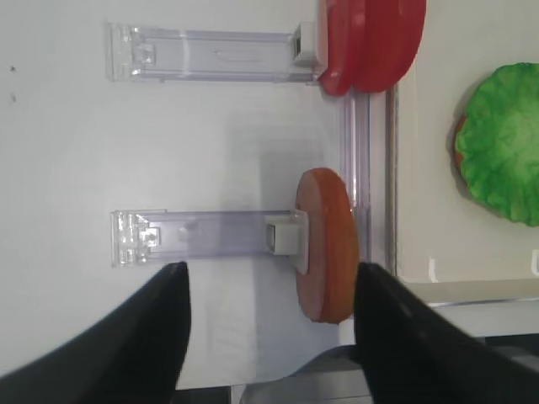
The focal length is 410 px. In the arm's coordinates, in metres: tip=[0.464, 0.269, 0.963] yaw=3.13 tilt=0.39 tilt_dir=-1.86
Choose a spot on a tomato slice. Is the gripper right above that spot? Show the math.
Tomato slice: pixel (396, 21)
Where the gripper would land: (241, 222)
Error right in the picture ~ 0.086 m
Error up in the picture ~ 0.120 m
Picture right, in the arm's axes = (cos(yaw), sin(yaw)) = (cos(3.13), sin(3.13)) = (-1.000, 0.012)
Picture up, in the arm's axes = (-sin(yaw), cos(yaw)) = (-0.012, -1.000)
Move = error right * picture right + error up * picture up = 0.086 * (-1.000, 0.012) + 0.120 * (-0.012, -1.000) = (-0.087, -0.119) m
Target = tip + move = (0.464, 0.269) + (-0.087, -0.119) = (0.377, 0.150) m
Distance to move = sqrt((-0.087)**2 + (-0.119)**2) = 0.147 m
Lined up (within 0.02 m)? 0.147 >= 0.02, so no
